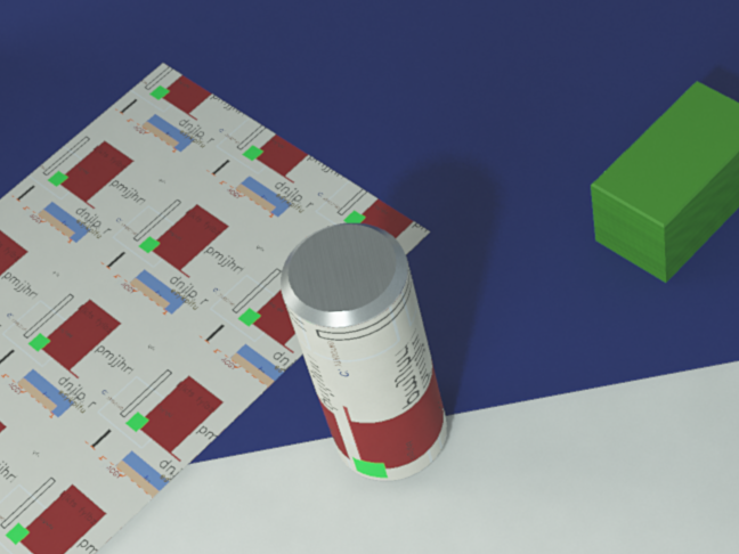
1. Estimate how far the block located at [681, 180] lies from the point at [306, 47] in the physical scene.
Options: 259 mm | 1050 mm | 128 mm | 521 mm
259 mm
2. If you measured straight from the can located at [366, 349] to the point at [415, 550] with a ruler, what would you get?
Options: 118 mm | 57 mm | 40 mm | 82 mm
118 mm
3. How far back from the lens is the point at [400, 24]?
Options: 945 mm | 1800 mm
945 mm
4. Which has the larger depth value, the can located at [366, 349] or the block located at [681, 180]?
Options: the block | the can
the block
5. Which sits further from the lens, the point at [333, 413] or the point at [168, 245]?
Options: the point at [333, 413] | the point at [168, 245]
the point at [168, 245]
